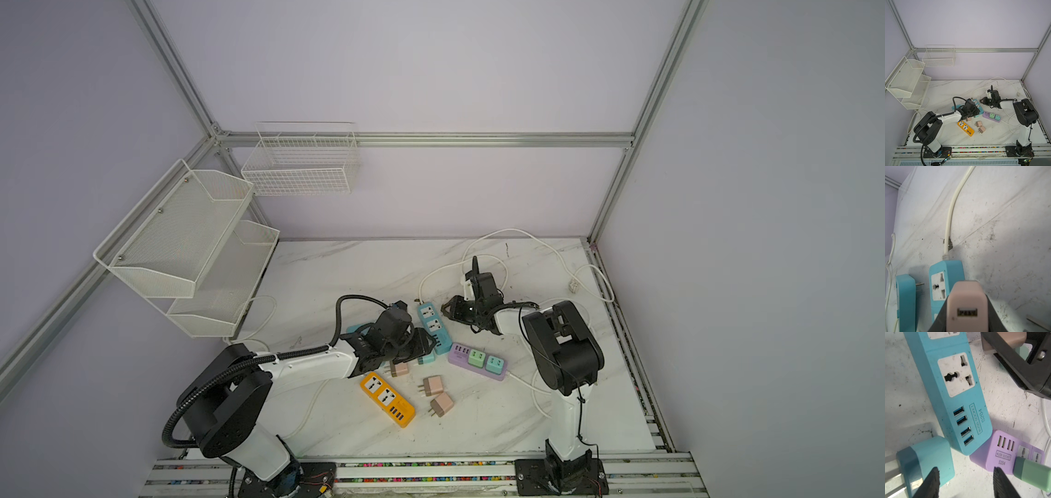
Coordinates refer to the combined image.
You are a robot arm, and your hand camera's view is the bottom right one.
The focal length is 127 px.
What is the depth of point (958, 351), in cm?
12.4
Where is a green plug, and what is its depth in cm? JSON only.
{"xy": [1035, 475], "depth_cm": 15.8}
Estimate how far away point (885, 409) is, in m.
0.11
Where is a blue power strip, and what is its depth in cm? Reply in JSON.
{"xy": [945, 370], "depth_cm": 11.6}
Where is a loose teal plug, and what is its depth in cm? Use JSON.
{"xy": [927, 459], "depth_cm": 11.1}
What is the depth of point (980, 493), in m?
0.19
